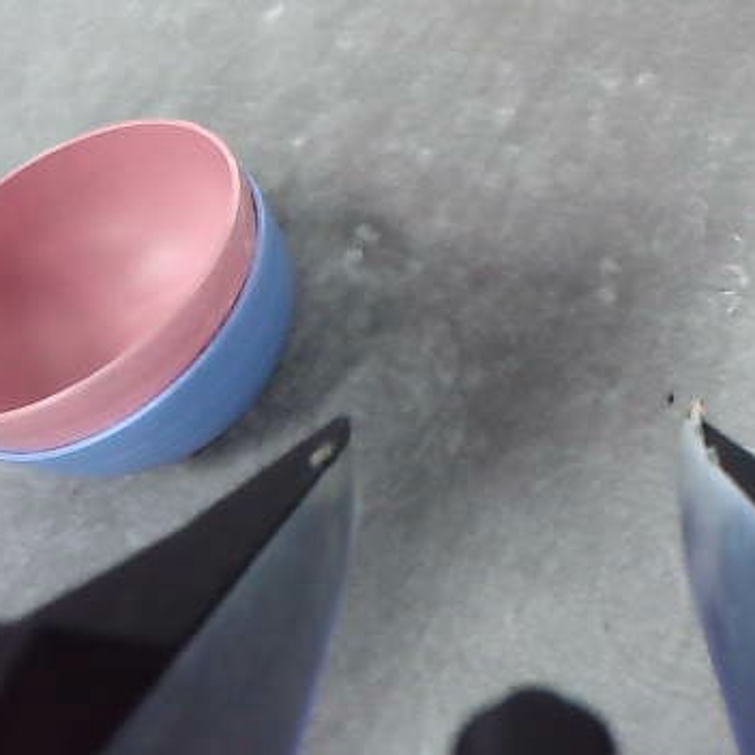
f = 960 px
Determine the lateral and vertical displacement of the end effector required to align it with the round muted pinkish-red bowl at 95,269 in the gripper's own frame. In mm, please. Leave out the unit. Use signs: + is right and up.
(-189, -91)

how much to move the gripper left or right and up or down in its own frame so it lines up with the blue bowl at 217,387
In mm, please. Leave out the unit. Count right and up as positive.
(-109, -100)

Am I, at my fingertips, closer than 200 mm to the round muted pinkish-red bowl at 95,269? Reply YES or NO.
NO

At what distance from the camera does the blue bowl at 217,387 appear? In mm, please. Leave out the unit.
352

